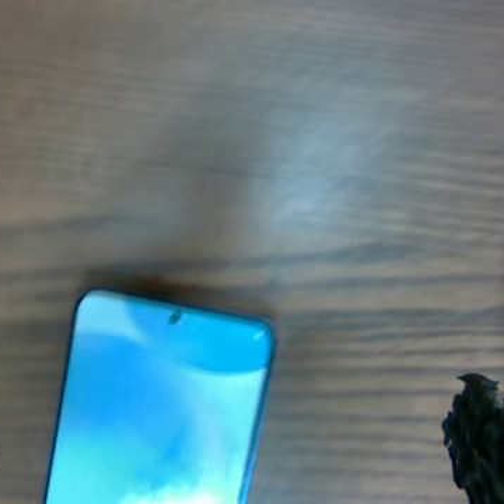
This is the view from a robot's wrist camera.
Q1. If I wanted my jaws lined up with the phone, how far would I slide sideways?
A1. left by 13 millimetres

Q2. find the forward offset of the phone from the fingertips along the gripper's axis
[A] 88 millimetres
[B] 129 millimetres
[C] 60 millimetres
[D] 189 millimetres
A2. C

